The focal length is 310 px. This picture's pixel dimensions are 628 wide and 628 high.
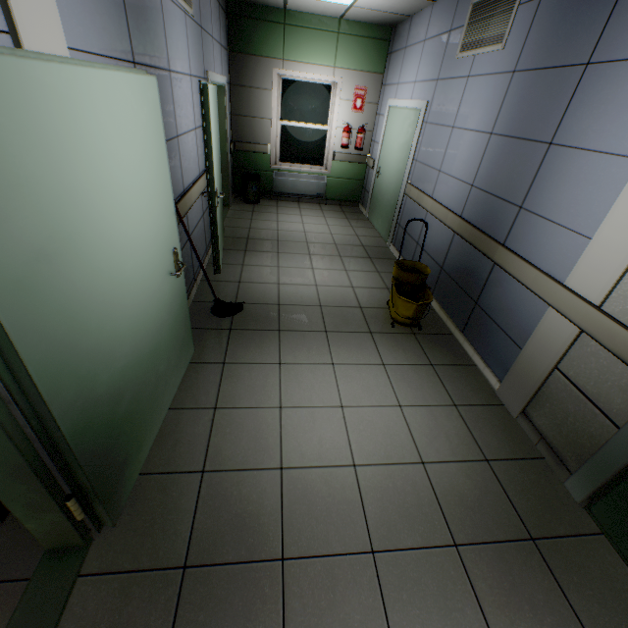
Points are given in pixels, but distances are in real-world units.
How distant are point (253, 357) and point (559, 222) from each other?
2.69 meters

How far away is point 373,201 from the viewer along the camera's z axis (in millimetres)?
6586

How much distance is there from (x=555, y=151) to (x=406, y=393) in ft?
7.28

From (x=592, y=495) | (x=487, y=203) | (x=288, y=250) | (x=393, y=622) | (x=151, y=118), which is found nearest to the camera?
(x=393, y=622)

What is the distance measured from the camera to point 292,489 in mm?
1988

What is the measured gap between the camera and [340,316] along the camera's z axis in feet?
12.0

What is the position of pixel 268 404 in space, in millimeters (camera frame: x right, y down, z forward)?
(-364, 724, 2506)

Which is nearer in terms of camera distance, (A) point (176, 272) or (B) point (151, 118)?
(B) point (151, 118)

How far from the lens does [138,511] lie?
1794 millimetres

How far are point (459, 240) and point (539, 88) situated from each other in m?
1.43

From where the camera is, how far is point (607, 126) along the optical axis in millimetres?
2014

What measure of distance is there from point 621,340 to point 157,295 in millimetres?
2819

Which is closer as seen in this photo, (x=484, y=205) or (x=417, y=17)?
(x=484, y=205)

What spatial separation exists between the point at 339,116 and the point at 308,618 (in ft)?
24.8

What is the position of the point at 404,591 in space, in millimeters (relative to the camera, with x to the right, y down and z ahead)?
(470, 1435, 1626)

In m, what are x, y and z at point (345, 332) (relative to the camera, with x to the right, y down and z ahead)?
(0.35, 0.20, 3.41)

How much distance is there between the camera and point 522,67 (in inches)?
107

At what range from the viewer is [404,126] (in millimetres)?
5121

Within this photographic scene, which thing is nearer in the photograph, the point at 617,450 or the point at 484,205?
the point at 617,450

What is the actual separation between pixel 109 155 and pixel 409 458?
251 centimetres

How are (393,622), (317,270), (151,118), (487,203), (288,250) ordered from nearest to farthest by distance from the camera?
(393,622), (151,118), (487,203), (317,270), (288,250)

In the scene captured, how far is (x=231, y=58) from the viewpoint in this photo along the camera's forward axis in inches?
231

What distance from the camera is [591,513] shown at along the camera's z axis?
2045 millimetres
